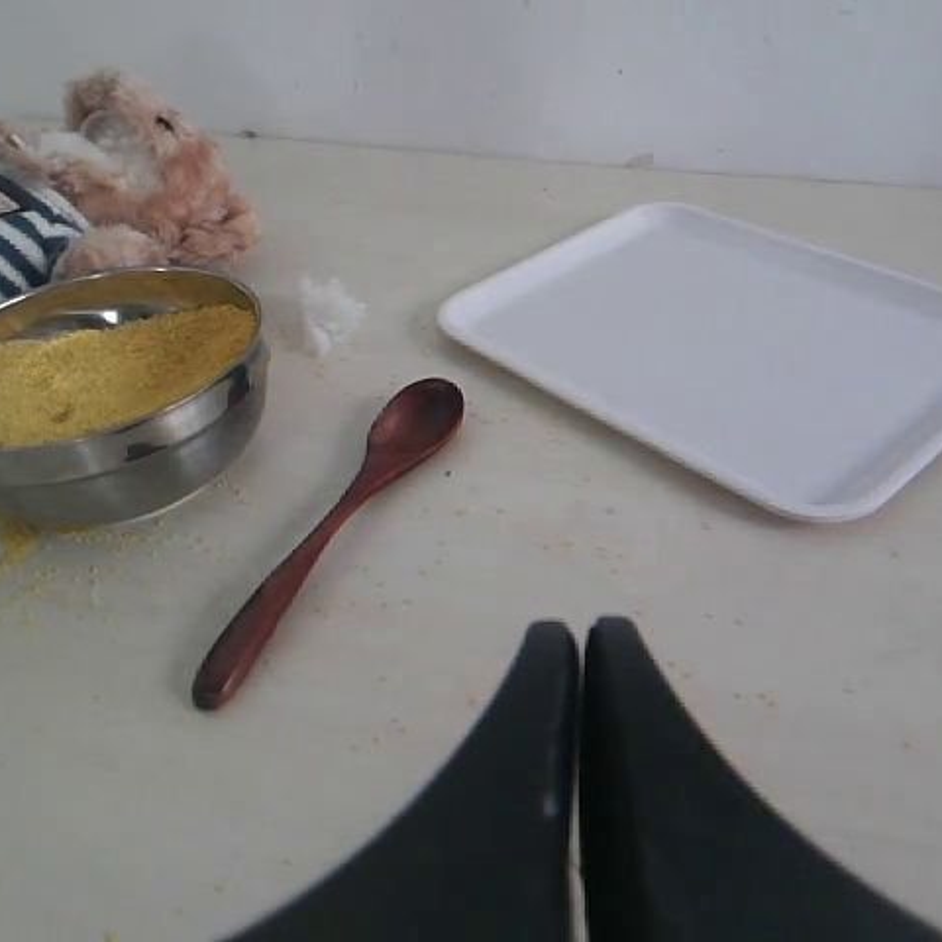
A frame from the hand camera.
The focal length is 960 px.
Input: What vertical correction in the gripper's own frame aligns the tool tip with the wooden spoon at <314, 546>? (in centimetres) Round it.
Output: Down by 10 centimetres.
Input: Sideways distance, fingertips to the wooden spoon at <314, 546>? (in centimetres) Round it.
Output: Left by 10 centimetres.
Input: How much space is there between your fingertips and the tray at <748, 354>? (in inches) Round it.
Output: 15 inches.
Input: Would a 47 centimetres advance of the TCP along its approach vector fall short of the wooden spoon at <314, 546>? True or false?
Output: False.
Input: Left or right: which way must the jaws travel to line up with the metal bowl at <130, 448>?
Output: Left.
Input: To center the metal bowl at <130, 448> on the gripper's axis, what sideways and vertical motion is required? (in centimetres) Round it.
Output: Left by 16 centimetres, down by 6 centimetres.
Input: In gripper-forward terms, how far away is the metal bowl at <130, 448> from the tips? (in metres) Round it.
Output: 0.23 metres.
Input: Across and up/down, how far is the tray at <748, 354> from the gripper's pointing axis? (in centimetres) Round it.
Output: Right by 9 centimetres, down by 6 centimetres.
